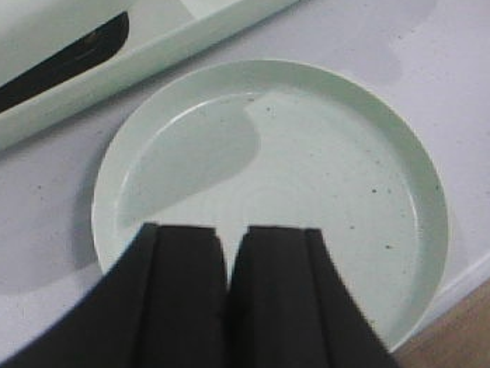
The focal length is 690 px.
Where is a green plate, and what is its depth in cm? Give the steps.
Location: (242, 143)
Edges: (113, 141), (447, 234)
Size in pixels = √((447 − 113)² + (234 − 141)²) = 347 px
Actual size ≈ 18.2 cm
Depth = focal length × actual size / size in pixels = 690 × 18.2 / 347 = 36.2 cm
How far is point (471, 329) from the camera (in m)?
1.11
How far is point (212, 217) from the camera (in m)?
0.37
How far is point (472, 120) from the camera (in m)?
0.41
